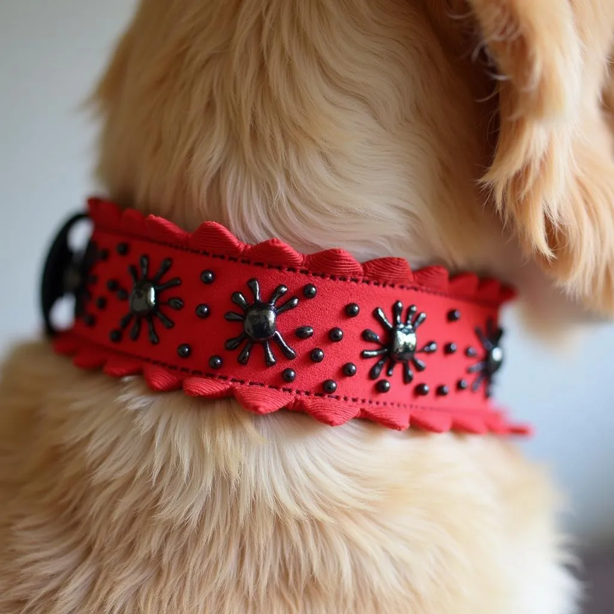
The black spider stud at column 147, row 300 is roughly 2.1 cm across.
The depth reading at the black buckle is 30.4 cm.
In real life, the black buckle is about 3.9 cm long.
